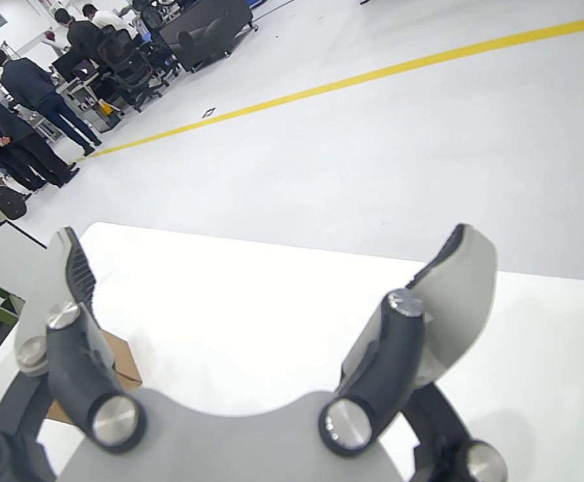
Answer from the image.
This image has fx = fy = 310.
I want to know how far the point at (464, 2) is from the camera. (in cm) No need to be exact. 178 cm.
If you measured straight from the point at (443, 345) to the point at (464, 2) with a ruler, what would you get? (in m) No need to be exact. 2.48 m.
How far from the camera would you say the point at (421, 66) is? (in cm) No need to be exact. 160 cm.
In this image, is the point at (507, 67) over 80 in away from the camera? No.
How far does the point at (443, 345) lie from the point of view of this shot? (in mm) 81 mm.
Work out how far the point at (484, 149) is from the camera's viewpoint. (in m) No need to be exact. 1.13 m.
